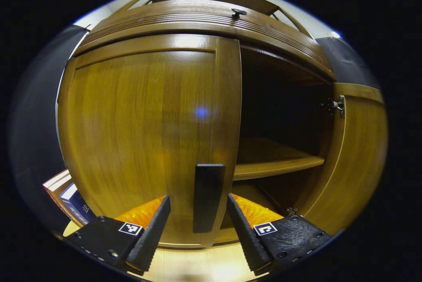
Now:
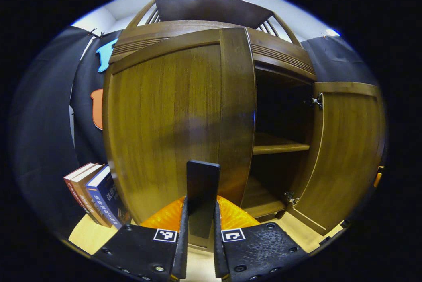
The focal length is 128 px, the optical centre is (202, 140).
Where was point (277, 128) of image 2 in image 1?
[285, 135]
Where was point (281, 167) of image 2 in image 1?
[285, 180]
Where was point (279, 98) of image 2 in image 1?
[289, 99]
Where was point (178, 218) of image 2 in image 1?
on the gripper
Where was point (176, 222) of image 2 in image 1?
on the gripper
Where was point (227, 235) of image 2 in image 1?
on the gripper
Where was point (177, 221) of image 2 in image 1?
on the gripper
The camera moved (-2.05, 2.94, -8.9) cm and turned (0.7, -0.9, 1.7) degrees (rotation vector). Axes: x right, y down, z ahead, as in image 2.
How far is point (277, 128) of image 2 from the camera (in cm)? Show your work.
Same point in image 1: (285, 135)
Lens distortion: too large to triangulate
Depth by eye ≈ 44.7 cm
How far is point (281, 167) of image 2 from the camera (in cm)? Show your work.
Same point in image 1: (285, 180)
Lens distortion: too large to triangulate
Depth by eye ≈ 44.3 cm
